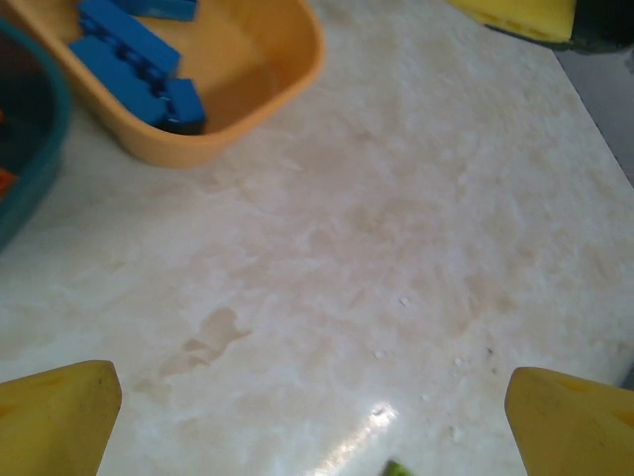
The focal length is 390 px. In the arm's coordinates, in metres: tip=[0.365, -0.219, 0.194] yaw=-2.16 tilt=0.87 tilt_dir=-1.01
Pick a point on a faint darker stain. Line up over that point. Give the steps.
Faint darker stain: pixel (198, 345)
Where the gripper would land: (191, 375)
Offset right in the picture ≈ 0.003 m
Offset up in the picture ≈ 0.019 m
Picture right, in the arm's axes = (cos(yaw), sin(yaw)) = (cos(-2.16), sin(-2.16)) = (-0.556, -0.831)
Picture up, in the arm's axes = (-sin(yaw), cos(yaw)) = (0.831, -0.556)
Move = offset right × picture right + offset up × picture up = 0.003 × (-0.556, -0.831) + 0.019 × (0.831, -0.556) = (0.014, -0.013) m
Target = tip + move = (0.365, -0.219) + (0.014, -0.013) = (0.379, -0.232) m
Distance to move = √(0.014² + (-0.013)²) = 0.019 m
Already lined up (within 0.02 m)? 0.019 < 0.02, so yes
